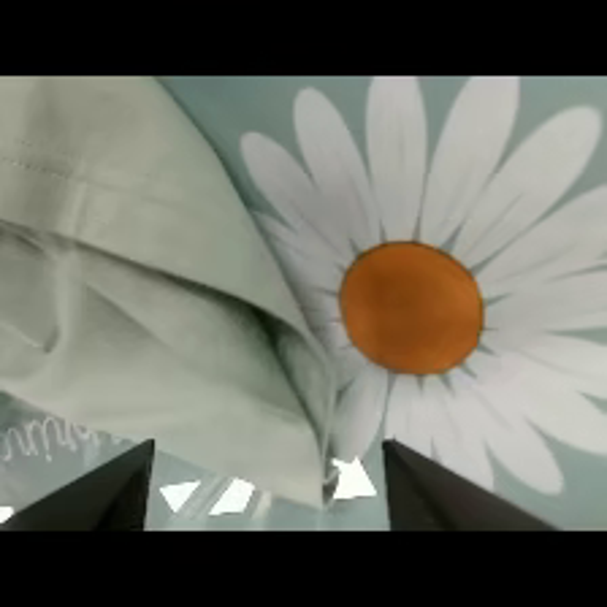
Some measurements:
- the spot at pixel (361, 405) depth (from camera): 18.5 cm
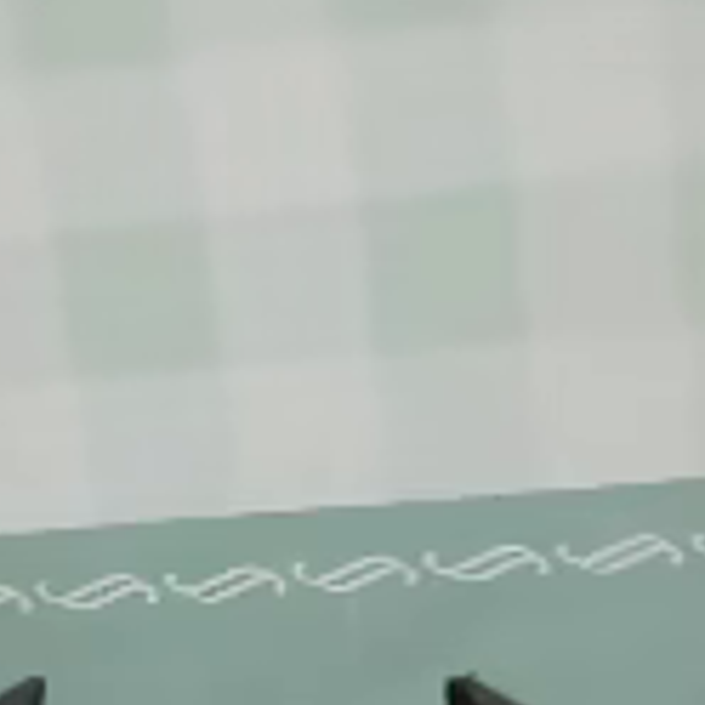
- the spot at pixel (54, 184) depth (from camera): 34.0 cm
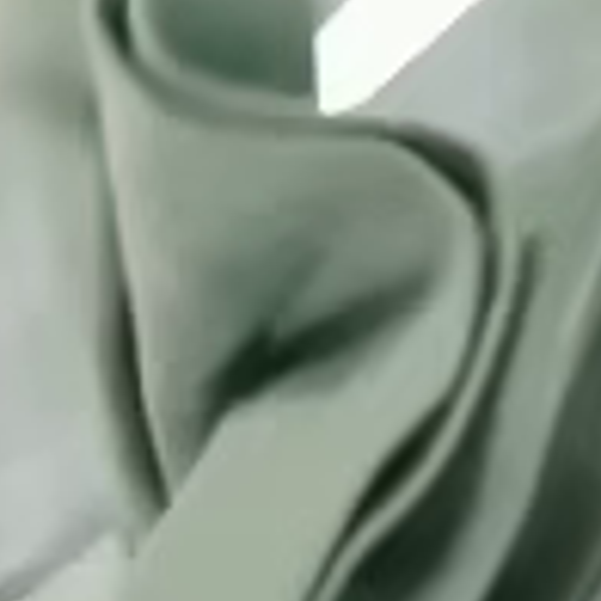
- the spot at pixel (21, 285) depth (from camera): 44.9 cm
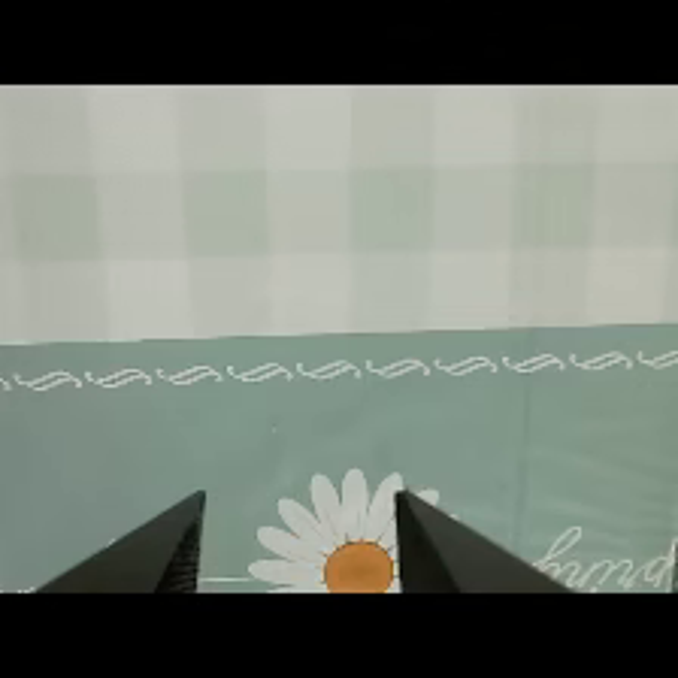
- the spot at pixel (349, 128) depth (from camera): 33.0 cm
